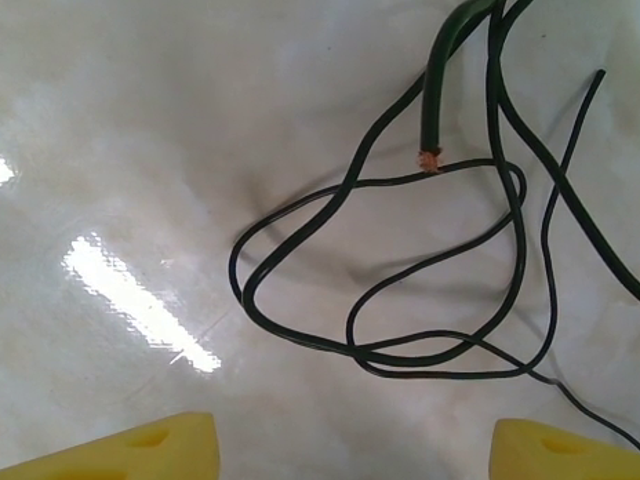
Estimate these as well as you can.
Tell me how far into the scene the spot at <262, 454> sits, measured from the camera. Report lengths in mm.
165 mm.
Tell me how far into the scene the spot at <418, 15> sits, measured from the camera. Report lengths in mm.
127 mm.
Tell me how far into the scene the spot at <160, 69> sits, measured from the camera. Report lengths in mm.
123 mm.
